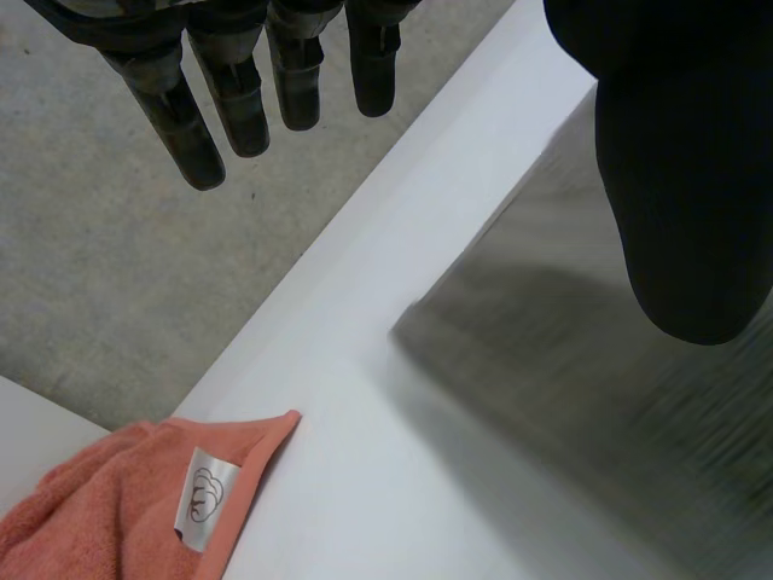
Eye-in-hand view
Q1. Quick one: is the white tag at [199, 498] under 12 millimetres wide?
A1. nope

Q2. I want to know how far the white tag at [199, 498] is from the camera.
A2. ~281 millimetres

Q3. Can you tell how far the orange towel at [97, 520] is from the camera?
A3. ~343 millimetres

